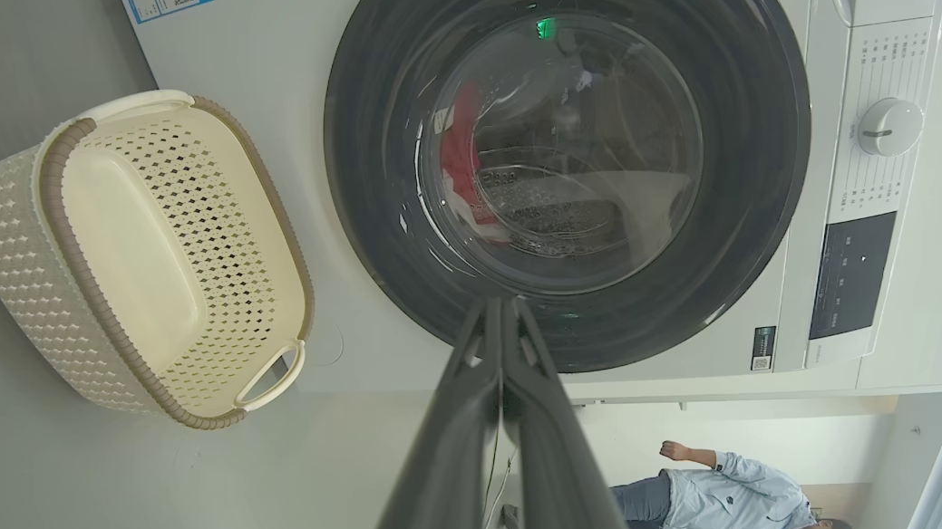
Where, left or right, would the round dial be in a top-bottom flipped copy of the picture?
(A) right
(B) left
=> (A) right
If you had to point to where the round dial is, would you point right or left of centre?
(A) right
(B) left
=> (A) right
